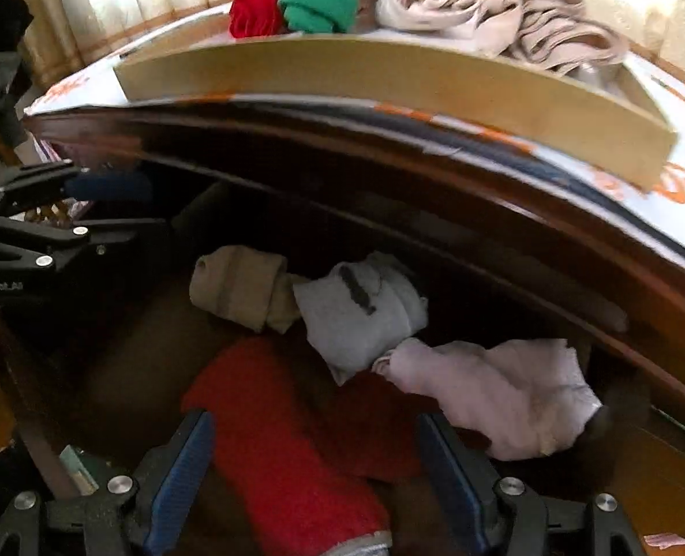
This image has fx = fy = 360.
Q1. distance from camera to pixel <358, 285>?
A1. 0.222 metres

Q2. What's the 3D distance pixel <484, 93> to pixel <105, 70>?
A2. 0.443 metres

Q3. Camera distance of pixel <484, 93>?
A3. 0.105 metres

